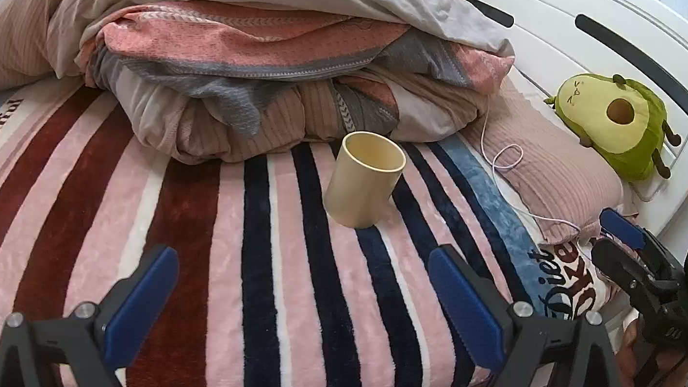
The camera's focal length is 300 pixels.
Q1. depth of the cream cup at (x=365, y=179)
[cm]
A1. It's about 32.3cm away.

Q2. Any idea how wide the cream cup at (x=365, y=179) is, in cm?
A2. I'd put it at 7.4cm.

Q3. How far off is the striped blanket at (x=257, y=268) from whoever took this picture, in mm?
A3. Its depth is about 290mm.

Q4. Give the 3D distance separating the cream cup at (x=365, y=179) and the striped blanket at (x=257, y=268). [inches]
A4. They're about 5.9in apart.

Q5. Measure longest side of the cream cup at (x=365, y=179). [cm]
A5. Best guess, 12.5cm.

